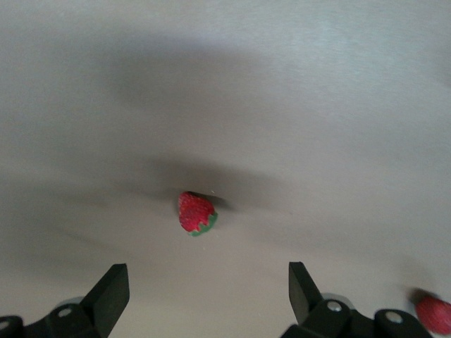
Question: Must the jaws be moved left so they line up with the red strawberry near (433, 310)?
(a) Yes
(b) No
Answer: b

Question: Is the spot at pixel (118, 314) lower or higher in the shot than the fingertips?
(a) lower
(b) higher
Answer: a

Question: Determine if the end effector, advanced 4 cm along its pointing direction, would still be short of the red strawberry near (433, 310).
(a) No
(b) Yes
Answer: b

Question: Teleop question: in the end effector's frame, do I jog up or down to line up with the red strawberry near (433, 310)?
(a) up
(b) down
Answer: b

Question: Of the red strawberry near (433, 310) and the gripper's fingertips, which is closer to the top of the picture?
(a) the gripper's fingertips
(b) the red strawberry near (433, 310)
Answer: a

